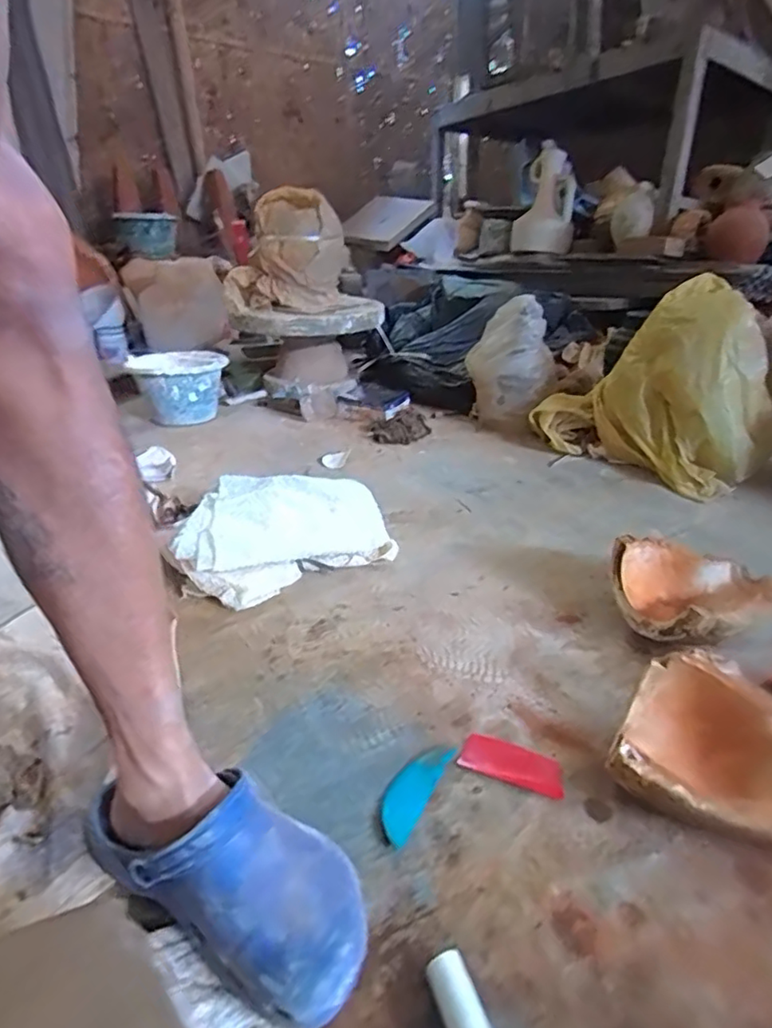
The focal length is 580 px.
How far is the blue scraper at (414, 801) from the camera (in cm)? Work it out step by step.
Edges: (445, 747), (387, 844)
Real size ≈ 11.3 cm
Size in the image = √((445 − 387)² + (844 − 747)²) = 113 px
Distance = focal length × real size / size in the image = 580 × 11.3 / 113 = 58.0 cm
